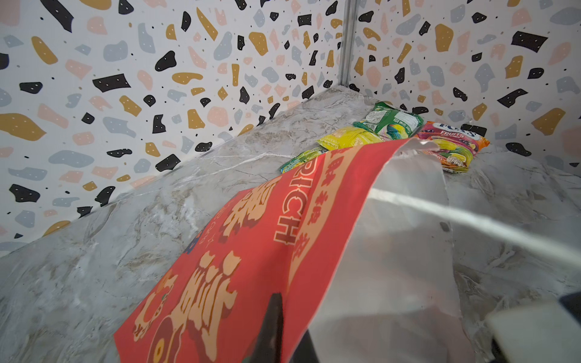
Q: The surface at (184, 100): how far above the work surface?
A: Roughly 11.6 cm.
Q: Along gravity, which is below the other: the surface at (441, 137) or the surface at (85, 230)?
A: The surface at (85, 230).
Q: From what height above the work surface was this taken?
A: Roughly 32.9 cm.
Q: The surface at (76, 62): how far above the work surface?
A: Roughly 23.0 cm.
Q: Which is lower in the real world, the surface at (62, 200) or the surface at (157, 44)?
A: The surface at (62, 200).
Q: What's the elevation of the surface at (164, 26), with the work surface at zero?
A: Roughly 24.9 cm.
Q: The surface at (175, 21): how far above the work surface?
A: Roughly 25.2 cm.
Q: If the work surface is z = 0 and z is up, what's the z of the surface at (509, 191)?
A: Roughly 0.0 cm.
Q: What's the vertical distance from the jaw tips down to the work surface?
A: Roughly 22.4 cm.
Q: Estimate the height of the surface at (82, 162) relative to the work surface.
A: Roughly 7.7 cm.
